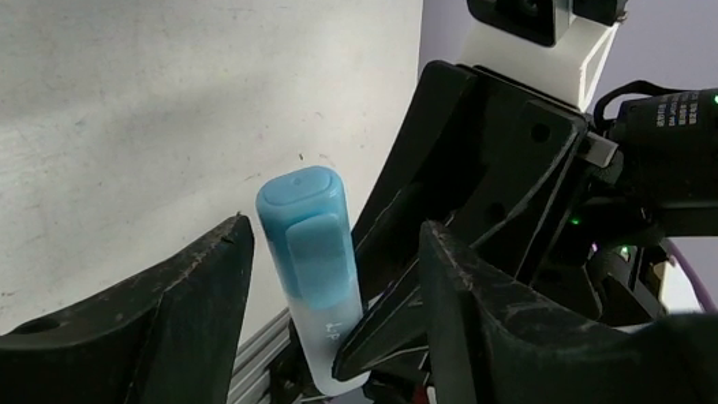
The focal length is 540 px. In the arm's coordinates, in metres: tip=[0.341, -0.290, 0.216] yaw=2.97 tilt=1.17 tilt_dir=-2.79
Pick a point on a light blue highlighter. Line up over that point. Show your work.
Light blue highlighter: at (300, 205)
Spot straight below the gripper: (333, 230)
Gap right in the image ~ -0.010 m
Gap up in the image ~ 0.012 m
Image right, in the arm's axes = (cos(yaw), sin(yaw)) = (cos(2.97), sin(2.97)) = (-0.985, 0.171)
Image up, in the arm's axes = (-sin(yaw), cos(yaw)) = (-0.171, -0.985)
Move = gap right * image right + gap up * image up = -0.010 * (-0.985, 0.171) + 0.012 * (-0.171, -0.985) = (0.008, -0.014) m
Target = tip + move = (0.341, -0.290) + (0.008, -0.014) = (0.349, -0.304) m
Distance to move = sqrt(0.008**2 + (-0.014)**2) = 0.016 m
Lined up before the move (within 0.02 m)? 0.016 < 0.02, so yes
